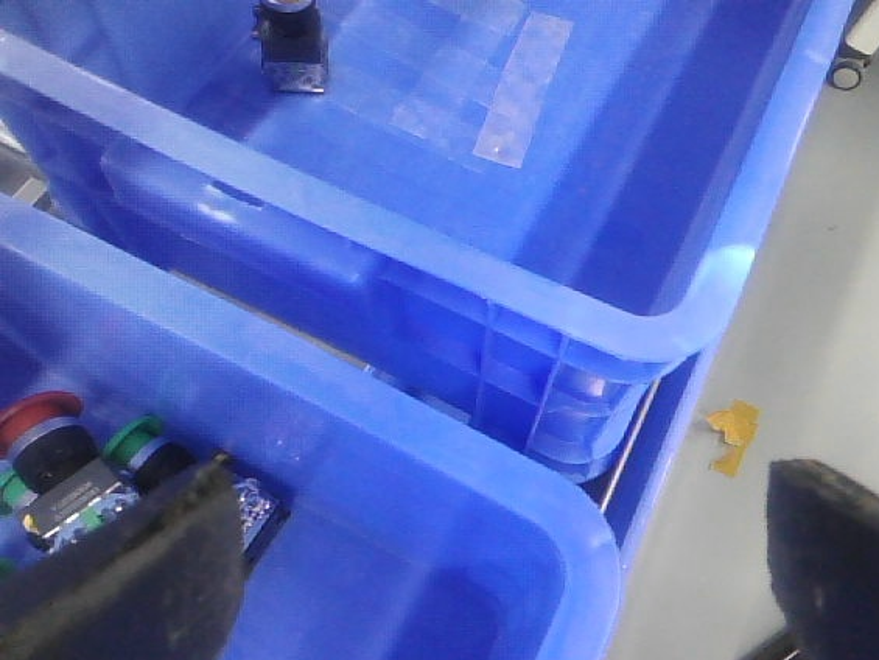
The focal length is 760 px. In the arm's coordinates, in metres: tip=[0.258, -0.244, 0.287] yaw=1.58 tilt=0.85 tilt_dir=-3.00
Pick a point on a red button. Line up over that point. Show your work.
Red button: pixel (39, 417)
Going straight down, the gripper lands at: (531, 634)
Offset right in the image ≈ -0.195 m
Offset up in the image ≈ 0.086 m
Image right, in the arm's axes = (cos(yaw), sin(yaw)) = (cos(1.58), sin(1.58)) = (-0.009, 1.000)
Image up, in the arm's axes = (-sin(yaw), cos(yaw)) = (-1.000, -0.009)
Move = offset right × image right + offset up × image up = -0.195 × (-0.009, 1.000) + 0.086 × (-1.000, -0.009) = (-0.084, -0.196) m
Goal = tip + move = (0.258, -0.244) + (-0.084, -0.196) = (0.174, -0.440) m
Length of the move = √((-0.084)² + (-0.196)²) = 0.213 m
Already lined up (within 0.02 m)? 0.213 ≥ 0.02, so no
